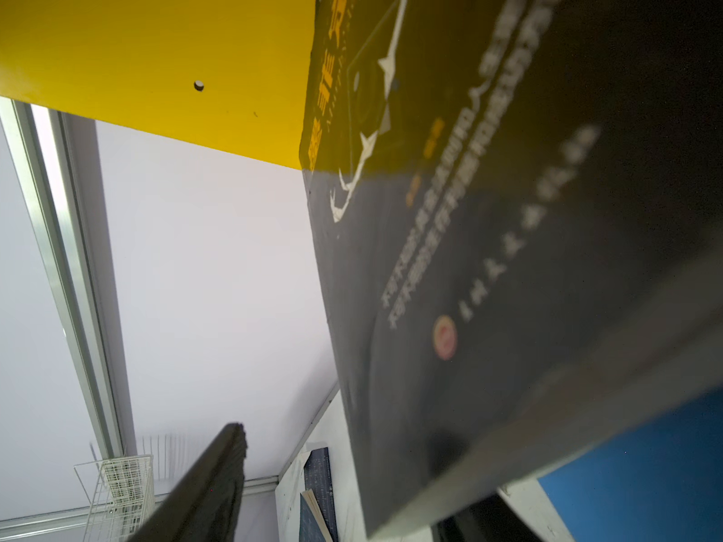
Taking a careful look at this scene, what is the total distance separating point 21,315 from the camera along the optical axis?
0.983 ft

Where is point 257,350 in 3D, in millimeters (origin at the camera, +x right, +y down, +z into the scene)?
(-171, 121, 486)

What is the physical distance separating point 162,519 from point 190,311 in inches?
14.85

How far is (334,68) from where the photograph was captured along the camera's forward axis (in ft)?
0.399

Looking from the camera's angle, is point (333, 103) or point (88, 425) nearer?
point (333, 103)

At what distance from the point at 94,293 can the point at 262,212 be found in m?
0.205

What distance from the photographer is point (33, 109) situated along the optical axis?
0.597 feet

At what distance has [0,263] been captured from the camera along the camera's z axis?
25.6cm

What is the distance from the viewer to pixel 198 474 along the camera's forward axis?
0.069 m

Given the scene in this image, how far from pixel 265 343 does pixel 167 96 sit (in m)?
0.373

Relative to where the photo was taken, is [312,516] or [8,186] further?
[312,516]

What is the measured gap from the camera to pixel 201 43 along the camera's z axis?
164 mm

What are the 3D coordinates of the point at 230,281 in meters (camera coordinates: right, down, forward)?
(-0.168, 0.012, 0.373)

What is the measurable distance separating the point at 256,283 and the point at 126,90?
25.2cm

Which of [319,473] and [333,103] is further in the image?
[319,473]

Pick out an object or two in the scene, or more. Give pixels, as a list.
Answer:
- black book (510, 282)

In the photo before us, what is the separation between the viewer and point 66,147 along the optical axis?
215 millimetres

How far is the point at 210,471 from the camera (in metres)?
0.070
